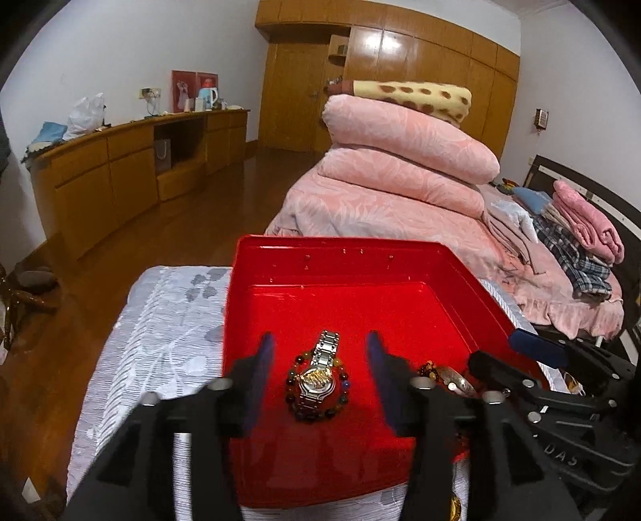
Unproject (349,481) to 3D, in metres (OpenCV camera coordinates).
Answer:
(0.020, 0.148, 0.127)

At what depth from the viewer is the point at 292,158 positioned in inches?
113.66

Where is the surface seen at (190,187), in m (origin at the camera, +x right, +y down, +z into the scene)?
(-1.008, -0.658, 1.630)

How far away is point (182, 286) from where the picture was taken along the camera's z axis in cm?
25.6

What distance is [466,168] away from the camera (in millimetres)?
677

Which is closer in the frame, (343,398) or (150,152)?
(343,398)

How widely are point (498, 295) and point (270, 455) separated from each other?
39.7 centimetres

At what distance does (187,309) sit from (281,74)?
154.36 inches

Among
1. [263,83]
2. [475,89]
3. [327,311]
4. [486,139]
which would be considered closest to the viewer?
[327,311]

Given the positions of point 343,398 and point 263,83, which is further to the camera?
point 263,83

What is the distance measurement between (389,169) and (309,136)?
303.7 centimetres

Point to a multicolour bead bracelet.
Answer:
(296, 412)

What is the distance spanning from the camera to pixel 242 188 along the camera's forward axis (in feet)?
5.94

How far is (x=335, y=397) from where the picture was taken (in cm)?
18.1

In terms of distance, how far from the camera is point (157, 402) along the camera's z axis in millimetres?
62

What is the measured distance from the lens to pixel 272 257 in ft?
0.84

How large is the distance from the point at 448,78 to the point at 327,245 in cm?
335.5

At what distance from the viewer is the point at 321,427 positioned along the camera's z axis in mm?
162
